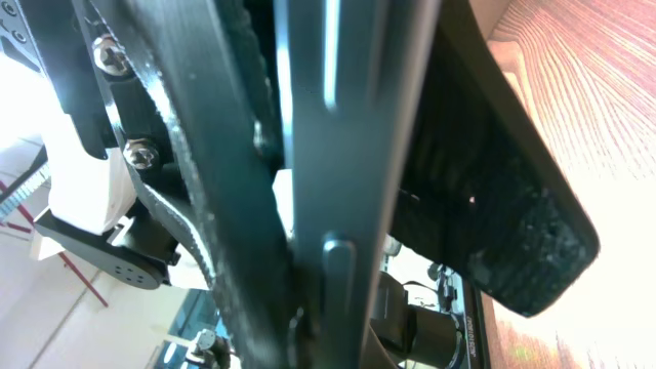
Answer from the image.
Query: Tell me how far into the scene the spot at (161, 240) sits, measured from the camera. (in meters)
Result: About 0.329 meters.
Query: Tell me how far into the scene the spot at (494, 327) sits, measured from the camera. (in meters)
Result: About 0.370 meters.
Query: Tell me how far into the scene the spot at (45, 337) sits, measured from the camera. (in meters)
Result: About 2.279 meters.
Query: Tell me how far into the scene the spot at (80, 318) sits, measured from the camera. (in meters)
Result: About 2.404 meters.
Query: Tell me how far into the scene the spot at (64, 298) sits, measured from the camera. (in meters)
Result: About 2.403 meters.
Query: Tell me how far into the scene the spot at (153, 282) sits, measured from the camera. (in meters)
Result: About 0.318 meters.
